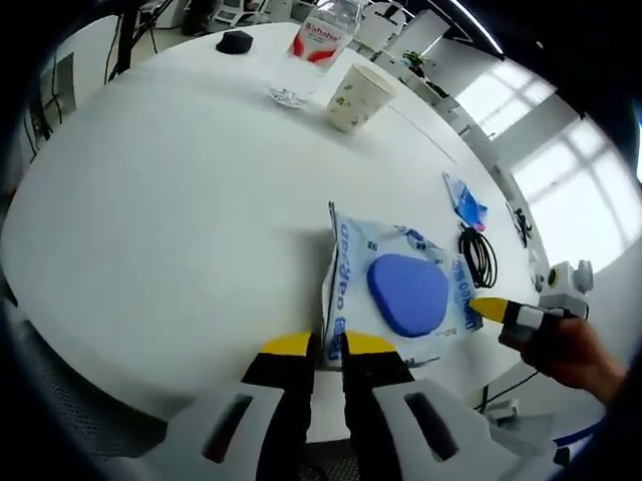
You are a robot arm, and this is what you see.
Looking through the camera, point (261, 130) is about 0.178 m away.
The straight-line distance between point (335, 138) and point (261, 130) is 0.092 m.
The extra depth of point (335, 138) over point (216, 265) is 0.117 m.
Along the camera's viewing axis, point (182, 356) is 0.082 m out.
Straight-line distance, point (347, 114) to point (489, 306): 0.277 m.
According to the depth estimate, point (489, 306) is 0.179 m from the camera.
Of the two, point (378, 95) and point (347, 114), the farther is point (347, 114).
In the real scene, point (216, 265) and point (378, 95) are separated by 0.225 m, point to point.
